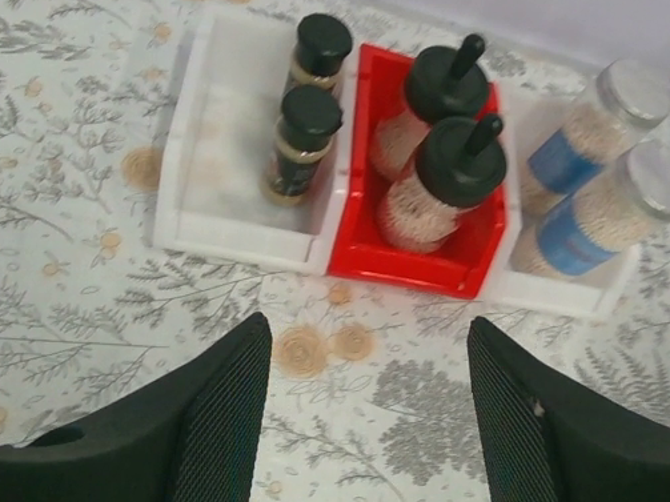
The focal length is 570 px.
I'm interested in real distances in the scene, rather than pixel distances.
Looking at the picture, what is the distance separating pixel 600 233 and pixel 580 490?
373 millimetres

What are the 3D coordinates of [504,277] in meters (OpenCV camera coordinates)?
(0.131, 0.021, 0.434)

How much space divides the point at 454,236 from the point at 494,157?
0.270 feet

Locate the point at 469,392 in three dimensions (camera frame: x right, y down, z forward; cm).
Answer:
(10.5, 11.0, 43.8)

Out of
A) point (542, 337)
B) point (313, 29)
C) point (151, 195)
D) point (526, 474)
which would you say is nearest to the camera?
point (526, 474)

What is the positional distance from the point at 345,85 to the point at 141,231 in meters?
0.185

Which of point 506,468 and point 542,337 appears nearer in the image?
point 506,468

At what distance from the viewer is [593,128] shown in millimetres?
420

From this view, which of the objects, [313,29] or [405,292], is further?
[405,292]

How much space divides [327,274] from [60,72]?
0.267m

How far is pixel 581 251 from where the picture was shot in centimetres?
42.3

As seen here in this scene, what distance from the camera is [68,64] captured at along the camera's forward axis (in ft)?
1.547

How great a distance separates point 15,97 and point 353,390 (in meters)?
0.335

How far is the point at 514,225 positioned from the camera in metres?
0.416

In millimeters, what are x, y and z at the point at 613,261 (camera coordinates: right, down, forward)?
(227, 9, 449)

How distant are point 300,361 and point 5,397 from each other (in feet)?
0.606

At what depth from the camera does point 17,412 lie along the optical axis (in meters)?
0.363

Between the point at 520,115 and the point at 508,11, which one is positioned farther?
the point at 508,11

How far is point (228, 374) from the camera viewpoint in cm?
10.7

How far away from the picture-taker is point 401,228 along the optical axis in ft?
1.414

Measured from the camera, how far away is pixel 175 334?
404 mm

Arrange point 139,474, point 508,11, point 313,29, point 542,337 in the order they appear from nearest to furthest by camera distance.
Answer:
1. point 139,474
2. point 313,29
3. point 542,337
4. point 508,11

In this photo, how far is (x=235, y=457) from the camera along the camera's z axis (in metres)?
0.111
